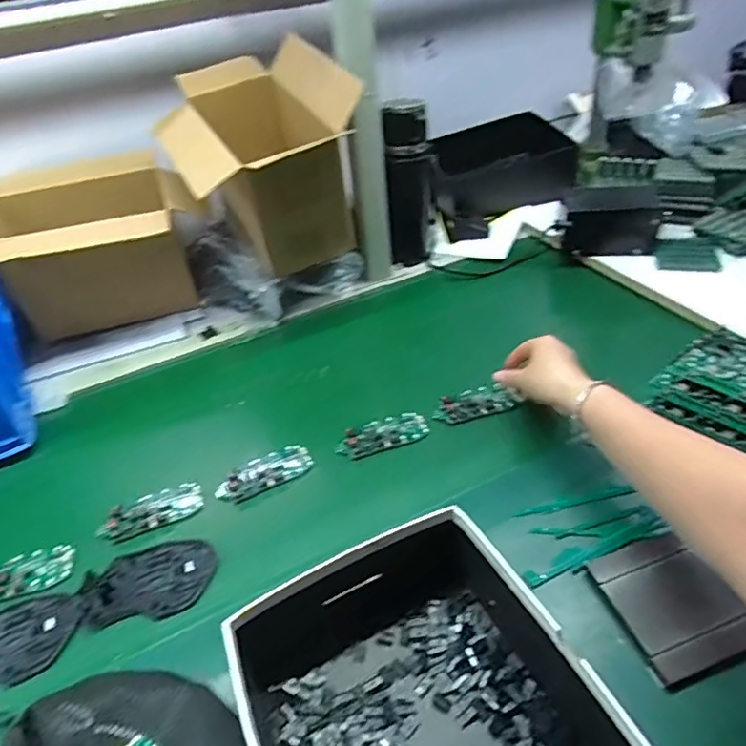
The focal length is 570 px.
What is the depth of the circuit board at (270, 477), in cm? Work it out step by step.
Edges: (215, 495), (310, 454)
Physical span ~ 10.9 cm
Apparent span = sqrt((310 - 215)**2 + (495 - 454)**2) = 103 px
Distance from the camera = focal length * physical span / apparent span = 570 * 10.9 / 103 = 60.3 cm
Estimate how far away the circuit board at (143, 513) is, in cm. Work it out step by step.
Edges: (97, 532), (202, 494)
Physical span ~ 11.3 cm
Apparent span = sqrt((202 - 97)**2 + (532 - 494)**2) = 112 px
Distance from the camera = focal length * physical span / apparent span = 570 * 11.3 / 112 = 57.5 cm
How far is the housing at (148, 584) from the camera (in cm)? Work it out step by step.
Edges: (84, 605), (218, 564)
Physical span ~ 12.8 cm
Apparent span = sqrt((218 - 84)**2 + (605 - 564)**2) = 140 px
Distance from the camera = focal length * physical span / apparent span = 570 * 12.8 / 140 = 52.1 cm
